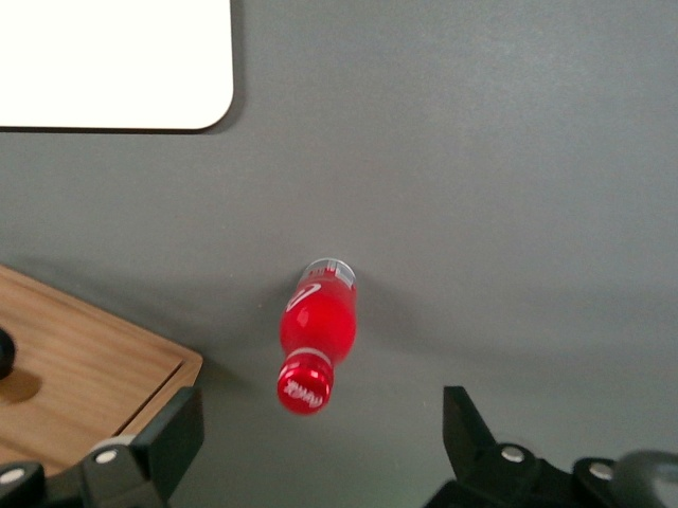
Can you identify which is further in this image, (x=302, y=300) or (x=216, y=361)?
(x=216, y=361)

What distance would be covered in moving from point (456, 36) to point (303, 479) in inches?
17.60

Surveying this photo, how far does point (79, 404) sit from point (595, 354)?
0.439m

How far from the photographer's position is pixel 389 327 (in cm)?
38.8

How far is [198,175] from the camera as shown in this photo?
1.171ft

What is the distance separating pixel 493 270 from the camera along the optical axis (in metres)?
0.375

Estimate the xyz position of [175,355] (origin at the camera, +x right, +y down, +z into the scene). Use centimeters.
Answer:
(-15.1, 9.0, 36.3)

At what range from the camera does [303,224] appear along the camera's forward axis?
36.6 cm

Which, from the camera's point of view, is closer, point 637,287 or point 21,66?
point 21,66

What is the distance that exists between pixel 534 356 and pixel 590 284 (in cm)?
8.6

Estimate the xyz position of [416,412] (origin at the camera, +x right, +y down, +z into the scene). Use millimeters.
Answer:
(73, 158, 407)

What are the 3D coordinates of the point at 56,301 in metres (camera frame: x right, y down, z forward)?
(-0.248, 0.040, 0.349)

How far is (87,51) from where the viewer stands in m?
0.333

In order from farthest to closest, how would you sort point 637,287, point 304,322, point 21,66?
point 637,287 → point 21,66 → point 304,322

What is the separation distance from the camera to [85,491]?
0.279ft

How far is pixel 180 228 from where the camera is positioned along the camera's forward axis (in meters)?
0.367

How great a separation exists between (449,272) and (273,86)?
0.738 ft

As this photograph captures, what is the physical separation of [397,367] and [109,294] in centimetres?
28.2

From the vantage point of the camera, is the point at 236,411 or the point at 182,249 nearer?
the point at 182,249

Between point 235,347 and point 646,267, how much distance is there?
0.393 metres

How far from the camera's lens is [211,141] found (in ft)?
1.150

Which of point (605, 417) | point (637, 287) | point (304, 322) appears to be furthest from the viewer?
point (605, 417)

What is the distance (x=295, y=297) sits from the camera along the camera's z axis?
0.969ft
